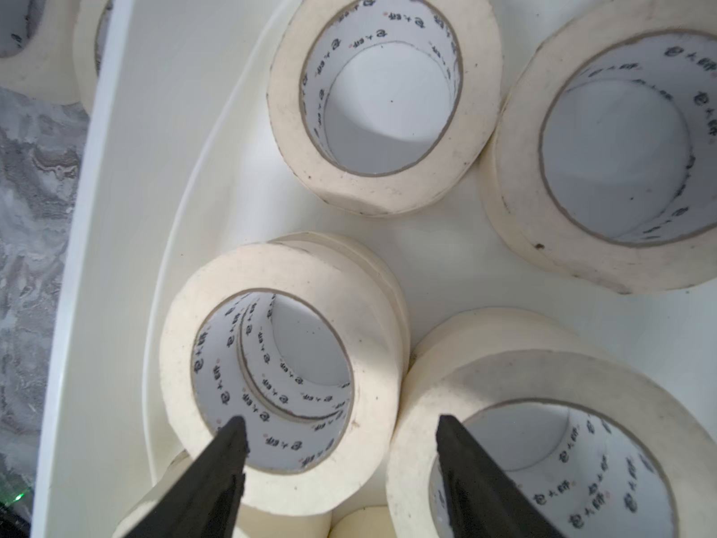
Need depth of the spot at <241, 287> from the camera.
5.4 inches.
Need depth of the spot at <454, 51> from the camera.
5.7 inches.
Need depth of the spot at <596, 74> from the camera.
6.2 inches.
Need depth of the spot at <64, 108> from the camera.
8.9 inches.
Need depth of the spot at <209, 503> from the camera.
2.7 inches.
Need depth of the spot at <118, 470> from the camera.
7.4 inches.
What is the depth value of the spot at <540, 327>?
5.6 inches.
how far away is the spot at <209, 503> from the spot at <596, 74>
9.0 inches.
